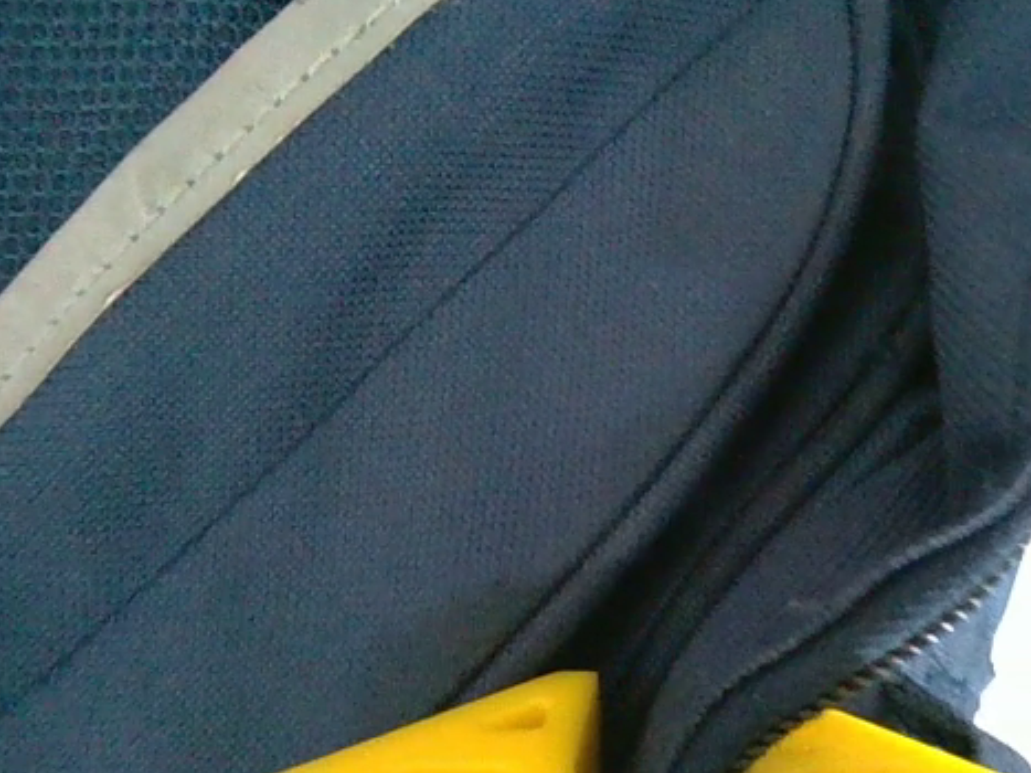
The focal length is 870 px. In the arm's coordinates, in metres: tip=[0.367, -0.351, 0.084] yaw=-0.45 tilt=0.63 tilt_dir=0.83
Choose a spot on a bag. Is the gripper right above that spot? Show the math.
Bag: pixel (495, 305)
Spot straight below the gripper: (650, 720)
Error right in the image: about -0.018 m
Error up in the image: about 0.047 m
Image right, in the arm's axes = (cos(yaw), sin(yaw)) = (cos(-0.45), sin(-0.45)) = (0.900, -0.435)
Image up, in the arm's axes = (-sin(yaw), cos(yaw)) = (0.435, 0.900)
Move = error right * image right + error up * image up = -0.018 * (0.900, -0.435) + 0.047 * (0.435, 0.900) = (0.004, 0.050) m
New position = tip + move = (0.367, -0.351) + (0.004, 0.050) = (0.371, -0.301) m
Distance to move = sqrt(0.004^2 + 0.050^2) = 0.050 m
Lined up (within 0.02 m)? 0.050 >= 0.02, so no
